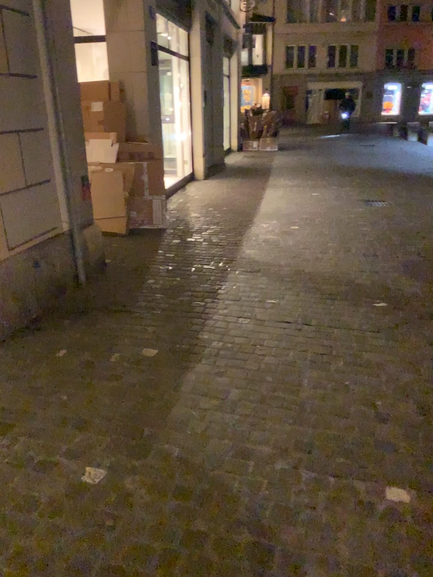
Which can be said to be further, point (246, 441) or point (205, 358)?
point (205, 358)

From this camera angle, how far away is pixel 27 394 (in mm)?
2447

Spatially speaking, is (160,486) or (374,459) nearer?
(160,486)

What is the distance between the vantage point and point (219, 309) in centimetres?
348

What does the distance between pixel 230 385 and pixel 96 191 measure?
2.60 m

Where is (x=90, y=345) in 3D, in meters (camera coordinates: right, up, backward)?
(-0.78, -0.39, -2.96)

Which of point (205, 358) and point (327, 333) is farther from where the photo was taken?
point (327, 333)

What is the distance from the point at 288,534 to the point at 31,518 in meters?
0.91

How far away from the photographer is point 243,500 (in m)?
1.78

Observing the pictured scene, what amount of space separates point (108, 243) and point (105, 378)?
95.5 inches

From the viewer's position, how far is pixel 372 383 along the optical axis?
8.38 ft

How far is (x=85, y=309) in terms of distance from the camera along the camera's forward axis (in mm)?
3480

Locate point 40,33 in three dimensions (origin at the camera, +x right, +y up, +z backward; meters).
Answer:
(-1.18, 1.68, -3.22)

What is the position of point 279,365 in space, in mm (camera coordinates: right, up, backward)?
(367, -475, -2730)

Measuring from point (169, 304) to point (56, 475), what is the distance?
5.90 ft

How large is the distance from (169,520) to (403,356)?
5.82 ft

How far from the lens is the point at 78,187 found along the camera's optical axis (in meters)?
3.97

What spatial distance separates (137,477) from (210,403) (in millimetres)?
594

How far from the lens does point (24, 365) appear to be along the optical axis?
8.96 ft

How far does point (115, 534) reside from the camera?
1630 millimetres

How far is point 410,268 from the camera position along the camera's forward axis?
4.45 meters

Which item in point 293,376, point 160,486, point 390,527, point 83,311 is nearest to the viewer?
point 390,527

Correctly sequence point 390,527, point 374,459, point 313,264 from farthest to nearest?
point 313,264
point 374,459
point 390,527
